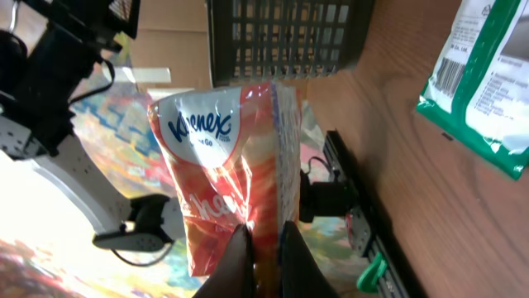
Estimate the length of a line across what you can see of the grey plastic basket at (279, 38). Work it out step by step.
Real size ~ 27.7 cm
Edge pixels: (209, 43), (363, 43)
Apparent size = 363 - 209 = 154 px
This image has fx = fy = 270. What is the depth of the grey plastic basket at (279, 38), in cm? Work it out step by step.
Distance from the camera = focal length * real size / apparent size = 270 * 27.7 / 154 = 48.6 cm
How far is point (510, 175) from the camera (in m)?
0.20
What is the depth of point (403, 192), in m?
0.36
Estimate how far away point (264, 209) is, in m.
0.09
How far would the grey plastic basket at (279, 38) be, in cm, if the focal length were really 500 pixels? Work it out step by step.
Distance from the camera = focal length * real size / apparent size = 500 * 27.7 / 154 = 89.9 cm
